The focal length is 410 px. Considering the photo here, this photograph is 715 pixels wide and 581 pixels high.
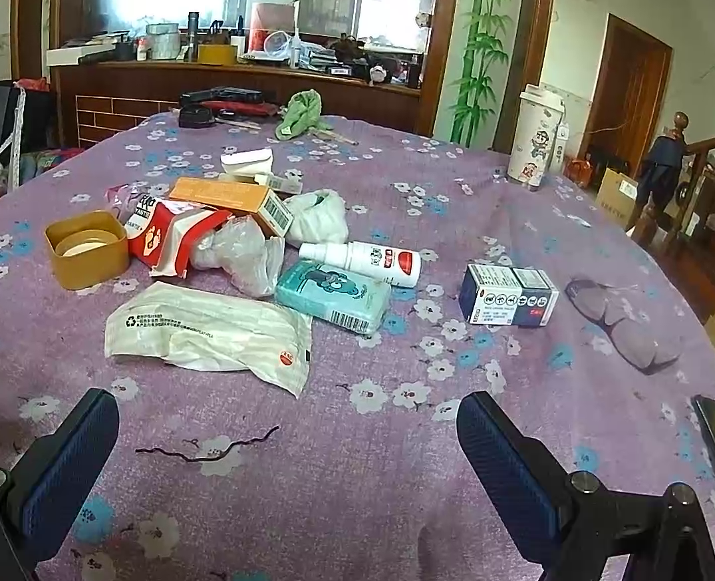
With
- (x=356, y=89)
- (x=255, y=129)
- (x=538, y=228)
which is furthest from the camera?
(x=356, y=89)

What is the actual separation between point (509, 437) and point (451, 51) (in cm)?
113.7

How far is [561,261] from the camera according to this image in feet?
1.485

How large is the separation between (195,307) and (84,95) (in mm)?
1278

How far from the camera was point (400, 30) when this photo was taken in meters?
0.990

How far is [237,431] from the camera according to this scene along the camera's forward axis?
201mm

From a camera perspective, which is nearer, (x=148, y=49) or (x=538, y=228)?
(x=538, y=228)

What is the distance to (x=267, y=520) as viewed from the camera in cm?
15.8

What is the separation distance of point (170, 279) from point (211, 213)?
6.0 centimetres

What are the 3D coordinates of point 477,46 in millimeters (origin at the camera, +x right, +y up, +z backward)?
(370, 674, -976)

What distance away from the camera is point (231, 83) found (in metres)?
0.917

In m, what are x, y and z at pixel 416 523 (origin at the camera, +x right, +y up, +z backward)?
(0.032, -0.111, -0.172)

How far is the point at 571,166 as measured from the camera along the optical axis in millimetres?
3813

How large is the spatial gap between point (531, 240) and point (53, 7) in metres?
1.554

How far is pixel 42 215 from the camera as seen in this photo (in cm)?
32.5

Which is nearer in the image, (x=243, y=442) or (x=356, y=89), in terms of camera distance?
(x=243, y=442)

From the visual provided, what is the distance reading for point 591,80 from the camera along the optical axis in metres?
3.614
